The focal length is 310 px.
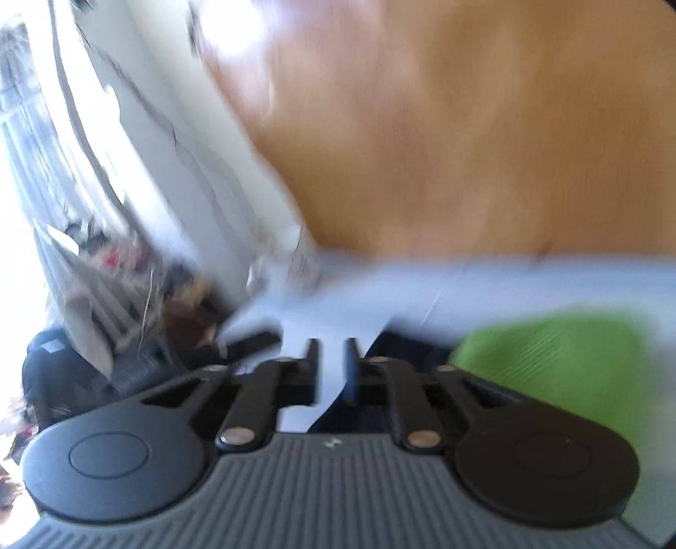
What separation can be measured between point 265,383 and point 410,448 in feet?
0.14

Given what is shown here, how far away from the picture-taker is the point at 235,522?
1.38 inches

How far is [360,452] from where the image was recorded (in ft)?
0.18

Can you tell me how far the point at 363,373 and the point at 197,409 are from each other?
0.171ft

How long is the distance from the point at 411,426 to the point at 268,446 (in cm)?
3.0

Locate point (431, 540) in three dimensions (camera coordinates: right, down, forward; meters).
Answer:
(0.014, 0.040, 0.034)

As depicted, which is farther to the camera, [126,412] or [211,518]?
[126,412]

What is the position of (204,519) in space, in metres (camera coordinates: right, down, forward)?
(-0.021, 0.037, 0.035)

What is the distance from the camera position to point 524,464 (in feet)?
0.15

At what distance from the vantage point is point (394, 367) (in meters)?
0.09

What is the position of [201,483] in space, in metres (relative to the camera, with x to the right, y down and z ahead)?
(-0.024, 0.035, 0.042)

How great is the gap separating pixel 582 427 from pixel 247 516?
0.236 feet

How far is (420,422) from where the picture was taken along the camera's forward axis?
0.203ft

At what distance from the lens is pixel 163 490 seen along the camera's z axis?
0.129 feet

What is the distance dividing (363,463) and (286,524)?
0.02 metres

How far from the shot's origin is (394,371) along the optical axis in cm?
8.9

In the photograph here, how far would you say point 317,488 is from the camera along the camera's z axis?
1.73 inches

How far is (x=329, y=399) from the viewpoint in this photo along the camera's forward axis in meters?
0.35

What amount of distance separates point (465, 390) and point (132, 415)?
0.08 m
